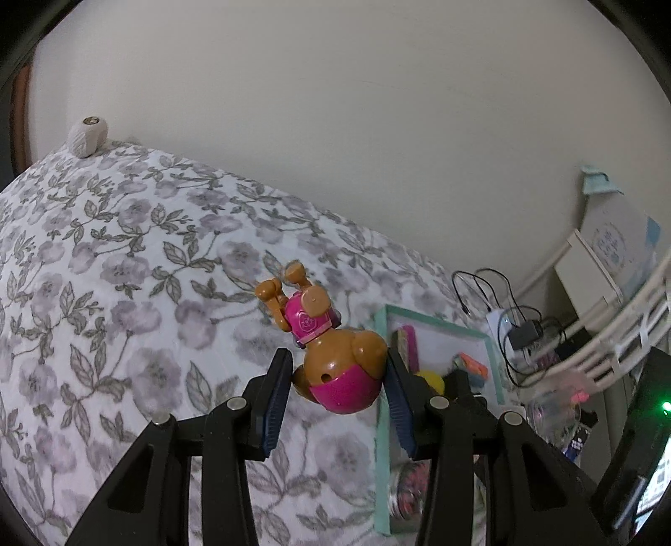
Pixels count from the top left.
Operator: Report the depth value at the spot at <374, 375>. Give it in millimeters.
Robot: about 101 mm
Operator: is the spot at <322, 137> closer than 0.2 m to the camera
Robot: no
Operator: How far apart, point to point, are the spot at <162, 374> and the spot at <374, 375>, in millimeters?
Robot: about 219 mm
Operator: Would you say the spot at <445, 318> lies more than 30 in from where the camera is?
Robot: no
